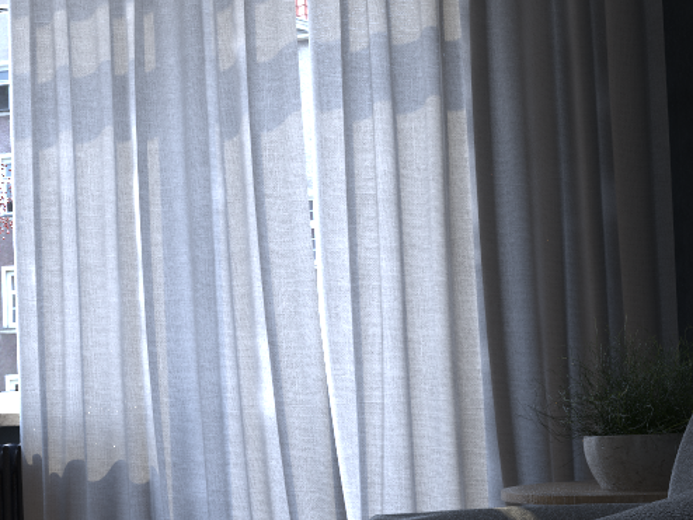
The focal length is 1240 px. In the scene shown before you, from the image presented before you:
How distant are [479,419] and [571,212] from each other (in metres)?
0.60

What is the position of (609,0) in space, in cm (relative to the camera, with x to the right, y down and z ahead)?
(68, -67, 332)

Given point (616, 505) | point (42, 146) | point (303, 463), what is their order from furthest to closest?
point (42, 146) → point (303, 463) → point (616, 505)

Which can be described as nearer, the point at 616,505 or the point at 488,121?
the point at 616,505

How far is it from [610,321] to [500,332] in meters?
0.29

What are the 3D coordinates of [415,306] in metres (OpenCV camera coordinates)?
(0.18, 0.12, 3.31)

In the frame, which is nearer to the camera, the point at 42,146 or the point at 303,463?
the point at 303,463

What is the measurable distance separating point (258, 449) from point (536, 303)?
83cm

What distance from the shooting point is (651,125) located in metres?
3.29

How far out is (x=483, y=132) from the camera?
10.9 feet

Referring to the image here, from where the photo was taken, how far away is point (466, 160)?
3332 mm

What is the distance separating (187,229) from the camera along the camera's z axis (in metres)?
3.48

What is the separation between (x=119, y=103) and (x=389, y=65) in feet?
2.49

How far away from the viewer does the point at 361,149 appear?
11.1 ft

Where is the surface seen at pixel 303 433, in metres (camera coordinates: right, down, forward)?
(-0.11, 0.46, 3.29)

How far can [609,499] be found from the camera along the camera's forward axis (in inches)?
90.4

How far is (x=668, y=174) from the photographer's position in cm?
330

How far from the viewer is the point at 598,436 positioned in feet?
7.94

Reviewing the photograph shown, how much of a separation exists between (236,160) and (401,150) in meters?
0.45

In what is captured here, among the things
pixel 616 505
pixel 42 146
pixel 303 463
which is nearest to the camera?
pixel 616 505

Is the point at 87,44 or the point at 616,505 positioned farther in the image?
the point at 87,44

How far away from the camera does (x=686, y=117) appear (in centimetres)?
346

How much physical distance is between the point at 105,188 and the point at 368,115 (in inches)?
30.6
